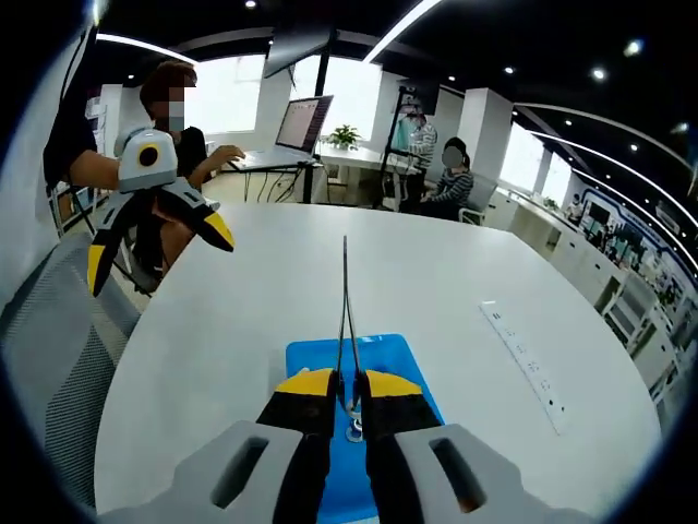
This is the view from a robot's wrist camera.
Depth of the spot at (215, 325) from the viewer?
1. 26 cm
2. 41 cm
1
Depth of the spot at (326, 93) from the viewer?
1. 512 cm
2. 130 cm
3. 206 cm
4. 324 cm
4
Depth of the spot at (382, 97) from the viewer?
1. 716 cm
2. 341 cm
2
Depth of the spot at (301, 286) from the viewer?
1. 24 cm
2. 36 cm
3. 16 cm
2
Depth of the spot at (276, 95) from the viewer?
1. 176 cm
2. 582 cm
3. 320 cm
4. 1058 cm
3
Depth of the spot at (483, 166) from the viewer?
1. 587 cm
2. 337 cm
2
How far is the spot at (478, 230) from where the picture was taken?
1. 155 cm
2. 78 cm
2
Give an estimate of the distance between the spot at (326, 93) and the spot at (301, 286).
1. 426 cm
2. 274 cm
1
